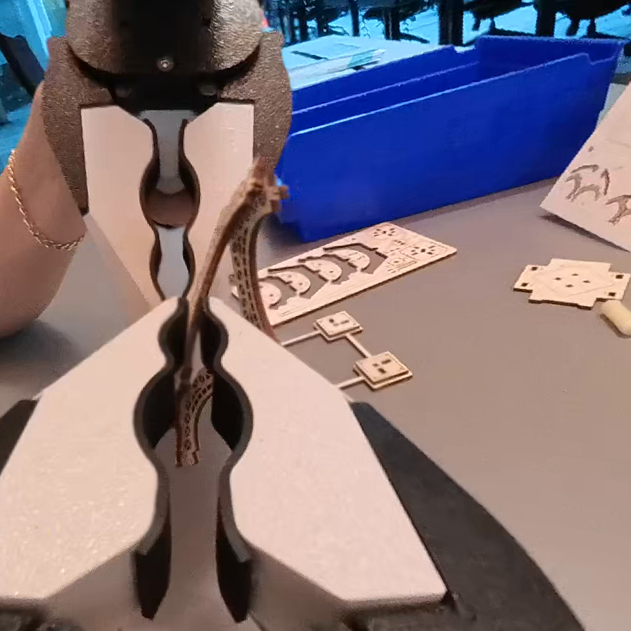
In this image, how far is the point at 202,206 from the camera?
18.0 centimetres

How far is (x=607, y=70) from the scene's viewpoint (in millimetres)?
509

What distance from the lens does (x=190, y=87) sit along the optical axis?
0.19m

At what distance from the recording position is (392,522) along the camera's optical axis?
0.247ft

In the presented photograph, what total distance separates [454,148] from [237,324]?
43.3cm

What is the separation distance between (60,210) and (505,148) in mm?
391

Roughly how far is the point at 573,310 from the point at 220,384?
1.038 feet

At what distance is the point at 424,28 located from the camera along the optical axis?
5266 mm

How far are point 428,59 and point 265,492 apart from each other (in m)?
0.69

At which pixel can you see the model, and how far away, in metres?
[245,243], 0.150 metres

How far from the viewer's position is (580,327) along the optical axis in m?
0.35

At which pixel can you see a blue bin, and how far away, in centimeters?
(449, 121), 48.7 centimeters

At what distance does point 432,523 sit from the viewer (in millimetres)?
77

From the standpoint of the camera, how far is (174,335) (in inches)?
4.55

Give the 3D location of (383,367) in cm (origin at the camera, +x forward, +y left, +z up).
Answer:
(32.9, -3.5, -3.2)

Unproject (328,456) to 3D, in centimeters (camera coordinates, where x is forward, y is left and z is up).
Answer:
(8.5, -0.1, -2.3)
